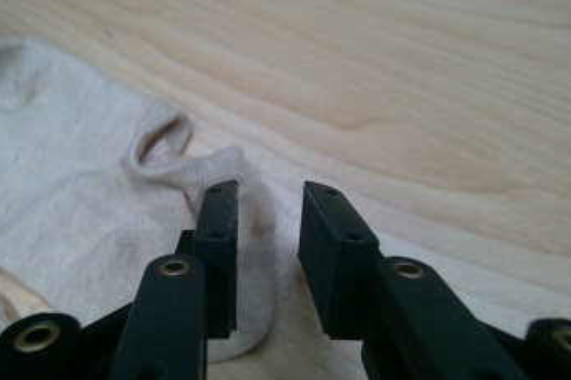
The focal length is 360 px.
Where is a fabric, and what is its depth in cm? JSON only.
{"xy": [49, 160], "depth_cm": 13.2}
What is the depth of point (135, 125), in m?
0.137
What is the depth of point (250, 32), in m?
0.172
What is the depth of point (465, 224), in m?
0.117
